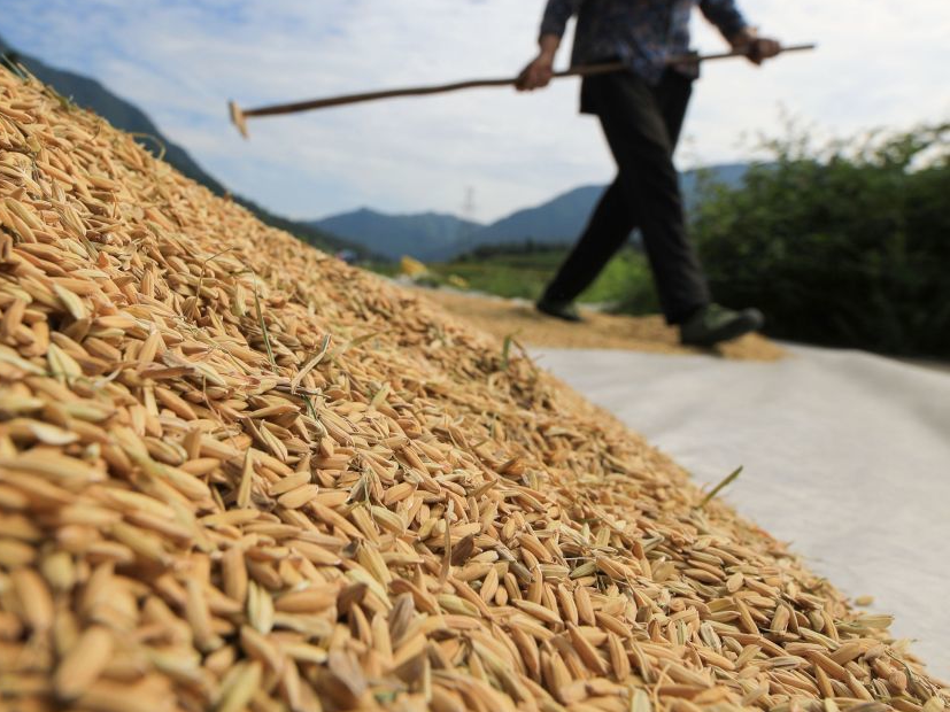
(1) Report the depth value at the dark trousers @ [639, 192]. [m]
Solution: 2.70 m.
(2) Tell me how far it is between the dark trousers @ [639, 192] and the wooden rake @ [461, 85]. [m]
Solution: 0.59 m.
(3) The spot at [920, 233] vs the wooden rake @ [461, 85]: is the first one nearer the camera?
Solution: No.
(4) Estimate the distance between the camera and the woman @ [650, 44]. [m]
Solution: 2.76 m.
